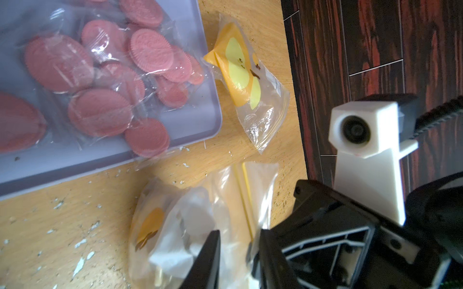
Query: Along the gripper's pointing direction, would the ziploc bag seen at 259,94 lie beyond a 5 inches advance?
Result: yes
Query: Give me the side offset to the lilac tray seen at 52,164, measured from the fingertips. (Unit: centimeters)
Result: 16.4 centimeters left
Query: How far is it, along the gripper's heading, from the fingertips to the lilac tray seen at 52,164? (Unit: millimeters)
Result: 59 millimeters
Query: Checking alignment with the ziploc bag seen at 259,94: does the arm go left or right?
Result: right
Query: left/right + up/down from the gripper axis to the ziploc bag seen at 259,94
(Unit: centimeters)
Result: 3.8 centimeters right, then 3.7 centimeters up
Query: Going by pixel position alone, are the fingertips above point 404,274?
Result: yes
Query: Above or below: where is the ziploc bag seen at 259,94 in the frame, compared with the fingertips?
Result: above
